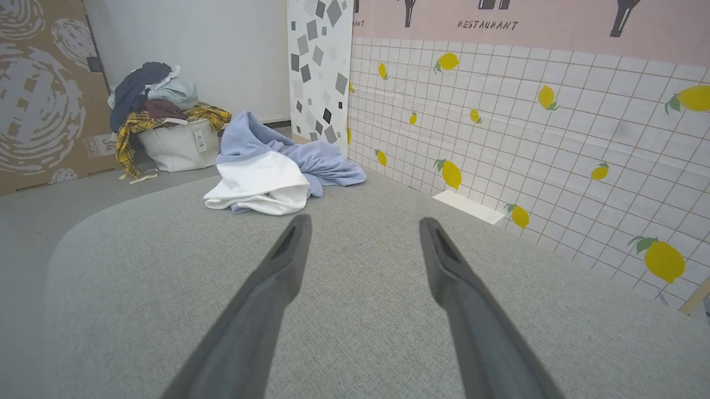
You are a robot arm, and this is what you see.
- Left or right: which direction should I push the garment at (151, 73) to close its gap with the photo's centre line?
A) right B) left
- A) right
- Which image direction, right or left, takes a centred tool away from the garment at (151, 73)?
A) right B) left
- A) right
